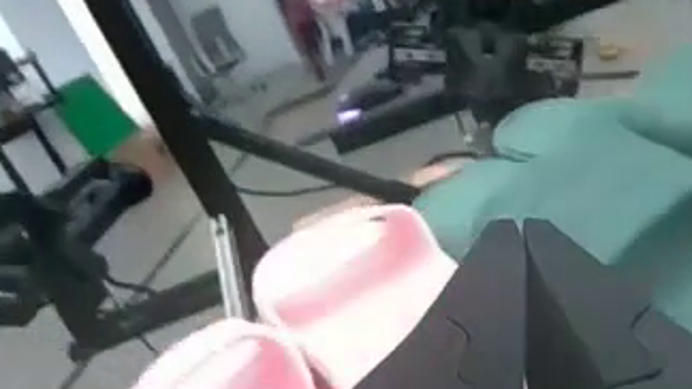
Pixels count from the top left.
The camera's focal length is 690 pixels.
Can you estimate how far the point at (586, 1) is from the point at (532, 210)? (in centimeters) Answer in a sentence.
A straight line from the point at (532, 210) to the point at (586, 1) would be 78 cm long.
From the camera, how far is the point at (532, 210)? (in centimeters) Answer in a sentence.
Seen from the camera, the point at (532, 210) lies at a depth of 31 cm.
Judging from the image, how far is the point at (276, 176) from the point at (161, 381)? (in centimeters) Answer in a sentence.
The estimated distance from the point at (161, 381) to the point at (276, 176) is 60 cm.
Check: the point at (161, 381) nearer than 20 cm to camera? (Y/N)
N.
